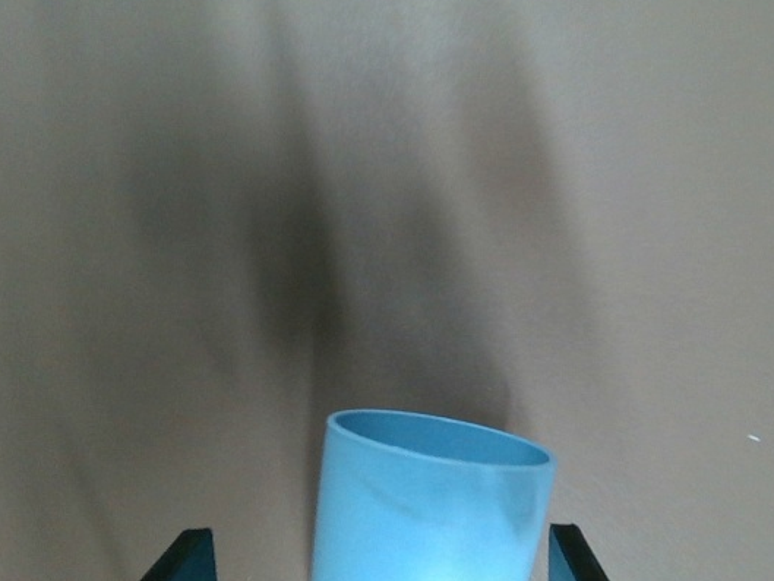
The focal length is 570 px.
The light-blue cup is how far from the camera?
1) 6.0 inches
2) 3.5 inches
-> 1
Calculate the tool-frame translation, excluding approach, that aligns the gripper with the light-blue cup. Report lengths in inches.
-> right by 0.5 inches, up by 0.5 inches
